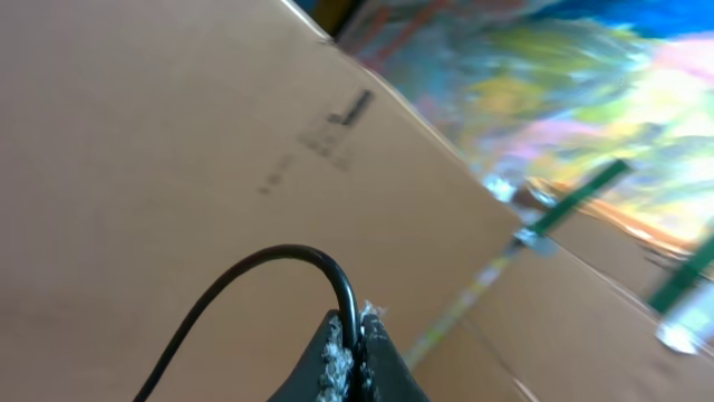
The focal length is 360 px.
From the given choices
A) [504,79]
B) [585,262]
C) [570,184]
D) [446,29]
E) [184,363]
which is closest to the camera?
[184,363]

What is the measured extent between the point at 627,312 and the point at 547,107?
0.600 m

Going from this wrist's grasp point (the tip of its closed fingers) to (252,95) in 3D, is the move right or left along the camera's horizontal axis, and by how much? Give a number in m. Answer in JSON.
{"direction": "left", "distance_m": 0.141}

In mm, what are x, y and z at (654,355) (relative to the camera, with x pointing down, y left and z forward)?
(298, -574, 696)

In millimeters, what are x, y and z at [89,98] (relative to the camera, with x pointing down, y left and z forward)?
(-118, 307, 411)

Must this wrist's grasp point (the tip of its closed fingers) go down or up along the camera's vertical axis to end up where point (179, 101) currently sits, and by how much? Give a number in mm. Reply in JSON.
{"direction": "up", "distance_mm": 160}

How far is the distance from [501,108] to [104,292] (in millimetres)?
1150

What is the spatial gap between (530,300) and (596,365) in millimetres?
185

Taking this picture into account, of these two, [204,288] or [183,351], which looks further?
[183,351]

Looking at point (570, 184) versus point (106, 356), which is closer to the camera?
point (106, 356)

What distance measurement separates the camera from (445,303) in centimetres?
96.3

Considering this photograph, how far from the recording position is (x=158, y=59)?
1.388 feet

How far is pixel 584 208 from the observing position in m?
0.887

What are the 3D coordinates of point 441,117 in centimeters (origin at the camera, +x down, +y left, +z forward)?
(-31.2, -30.9, 134.9)

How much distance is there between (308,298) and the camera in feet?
2.389

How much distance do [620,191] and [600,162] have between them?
9.5 centimetres

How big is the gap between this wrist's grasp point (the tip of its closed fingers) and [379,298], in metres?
0.756

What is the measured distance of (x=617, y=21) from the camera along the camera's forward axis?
1029 mm

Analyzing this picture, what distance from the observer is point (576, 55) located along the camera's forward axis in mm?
1074

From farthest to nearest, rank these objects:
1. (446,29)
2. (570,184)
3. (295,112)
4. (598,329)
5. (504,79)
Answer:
(446,29) > (504,79) > (570,184) > (598,329) > (295,112)

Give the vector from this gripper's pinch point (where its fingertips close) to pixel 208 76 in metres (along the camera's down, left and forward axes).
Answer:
(-0.191, 0.188, 0.359)

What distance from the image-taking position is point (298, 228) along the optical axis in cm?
62.8

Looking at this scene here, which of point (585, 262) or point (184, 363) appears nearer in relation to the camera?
point (184, 363)

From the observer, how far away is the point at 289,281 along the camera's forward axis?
684 mm

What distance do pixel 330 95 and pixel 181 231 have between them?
11.81 inches

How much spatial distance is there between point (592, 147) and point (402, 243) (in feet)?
1.918

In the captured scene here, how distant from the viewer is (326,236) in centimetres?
66.6
